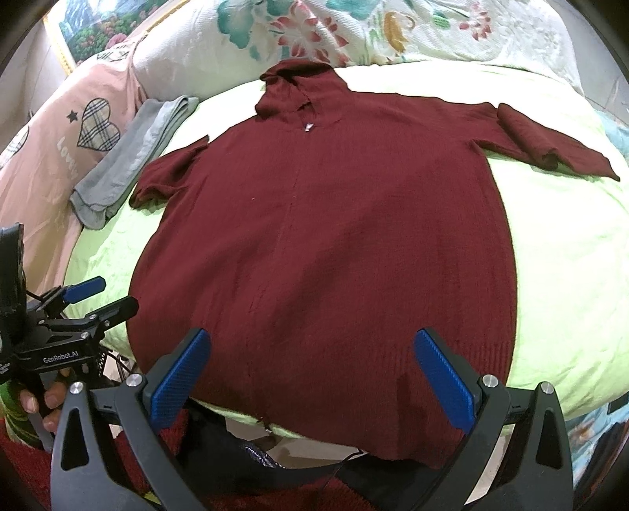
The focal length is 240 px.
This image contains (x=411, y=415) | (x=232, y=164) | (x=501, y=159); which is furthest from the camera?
(x=232, y=164)

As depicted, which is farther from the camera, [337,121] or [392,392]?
[337,121]

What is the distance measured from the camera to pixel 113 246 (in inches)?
13.01

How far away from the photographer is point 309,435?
141mm

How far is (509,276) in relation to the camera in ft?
0.490

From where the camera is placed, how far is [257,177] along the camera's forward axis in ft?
1.058

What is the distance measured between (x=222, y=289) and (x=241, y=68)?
66.3cm

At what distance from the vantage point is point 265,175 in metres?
0.321

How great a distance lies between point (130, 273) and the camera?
0.911 ft

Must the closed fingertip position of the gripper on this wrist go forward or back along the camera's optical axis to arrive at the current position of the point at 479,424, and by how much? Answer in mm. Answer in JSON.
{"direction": "back", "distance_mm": 86}

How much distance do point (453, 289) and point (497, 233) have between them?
77mm

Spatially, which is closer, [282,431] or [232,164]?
[282,431]

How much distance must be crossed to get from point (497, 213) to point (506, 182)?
8.2 cm

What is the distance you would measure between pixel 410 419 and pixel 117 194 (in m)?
0.670

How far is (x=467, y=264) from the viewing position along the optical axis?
16.6cm

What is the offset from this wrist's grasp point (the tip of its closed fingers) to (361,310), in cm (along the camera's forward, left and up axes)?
(4.2, -3.5, -0.2)

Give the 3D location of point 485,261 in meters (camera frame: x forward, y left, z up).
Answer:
(0.162, -0.143, -0.002)

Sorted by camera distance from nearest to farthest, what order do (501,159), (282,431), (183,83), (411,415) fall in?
1. (411,415)
2. (282,431)
3. (501,159)
4. (183,83)

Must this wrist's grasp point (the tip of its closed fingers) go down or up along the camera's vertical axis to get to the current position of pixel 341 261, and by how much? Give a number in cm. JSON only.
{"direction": "up", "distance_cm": 3.3}

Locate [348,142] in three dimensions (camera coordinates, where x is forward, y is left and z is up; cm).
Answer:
(32.8, -5.5, 17.3)

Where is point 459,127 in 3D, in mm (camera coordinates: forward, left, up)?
(283, -229, 203)

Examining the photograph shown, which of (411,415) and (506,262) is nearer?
(411,415)

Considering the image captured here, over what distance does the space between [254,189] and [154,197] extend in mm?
221

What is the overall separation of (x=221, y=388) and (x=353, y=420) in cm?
10.7

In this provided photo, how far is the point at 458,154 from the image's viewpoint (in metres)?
0.245

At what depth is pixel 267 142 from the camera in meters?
0.380

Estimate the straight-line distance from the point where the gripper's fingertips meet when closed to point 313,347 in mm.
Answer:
44
